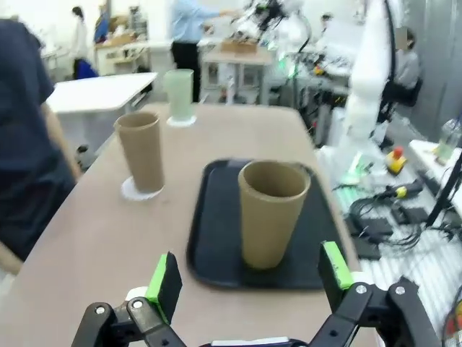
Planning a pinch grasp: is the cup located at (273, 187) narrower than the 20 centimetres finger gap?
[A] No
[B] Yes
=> B
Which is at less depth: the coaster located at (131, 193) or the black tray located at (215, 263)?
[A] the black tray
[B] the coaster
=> A
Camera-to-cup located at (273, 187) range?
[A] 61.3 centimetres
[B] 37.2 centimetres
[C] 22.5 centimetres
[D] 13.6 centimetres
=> B
